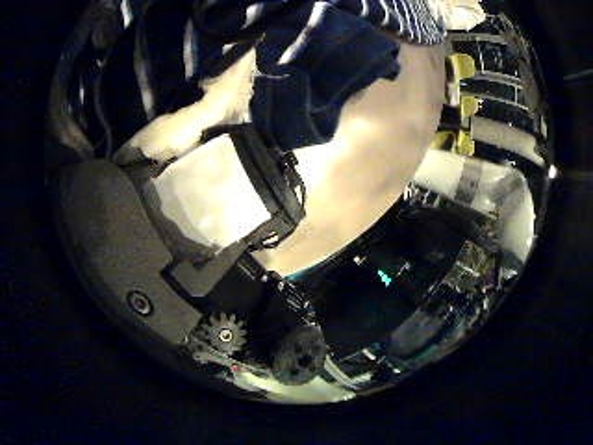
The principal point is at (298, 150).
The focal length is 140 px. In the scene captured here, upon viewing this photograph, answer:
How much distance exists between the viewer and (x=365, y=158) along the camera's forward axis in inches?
4.34

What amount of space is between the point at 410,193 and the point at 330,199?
0.327m

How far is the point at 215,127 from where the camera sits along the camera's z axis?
0.209 ft

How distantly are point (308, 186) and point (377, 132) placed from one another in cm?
7.4

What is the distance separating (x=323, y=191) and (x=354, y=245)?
0.736 ft

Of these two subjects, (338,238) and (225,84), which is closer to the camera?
(225,84)

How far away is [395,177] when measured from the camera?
0.139 m

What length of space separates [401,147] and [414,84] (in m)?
0.079

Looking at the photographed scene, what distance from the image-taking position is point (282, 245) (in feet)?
0.317

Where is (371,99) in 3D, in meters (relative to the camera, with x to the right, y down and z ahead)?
(0.058, -0.041, 0.100)

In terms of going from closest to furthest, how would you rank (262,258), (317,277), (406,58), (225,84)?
(225,84), (262,258), (406,58), (317,277)

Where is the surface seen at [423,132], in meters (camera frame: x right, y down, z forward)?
(0.174, -0.024, 0.153)

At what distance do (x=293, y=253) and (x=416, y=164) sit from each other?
190mm

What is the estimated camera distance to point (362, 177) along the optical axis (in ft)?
0.372

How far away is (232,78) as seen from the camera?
0.203ft

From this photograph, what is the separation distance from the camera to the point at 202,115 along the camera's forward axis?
60 millimetres

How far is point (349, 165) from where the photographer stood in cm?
10.4

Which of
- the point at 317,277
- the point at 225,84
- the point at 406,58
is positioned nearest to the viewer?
the point at 225,84

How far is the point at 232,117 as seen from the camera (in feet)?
0.217

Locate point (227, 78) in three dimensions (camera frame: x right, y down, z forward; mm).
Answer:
(-36, -36, 61)

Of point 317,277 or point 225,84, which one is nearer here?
point 225,84

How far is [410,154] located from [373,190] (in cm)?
7.6

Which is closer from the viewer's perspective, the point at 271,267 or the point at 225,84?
the point at 225,84
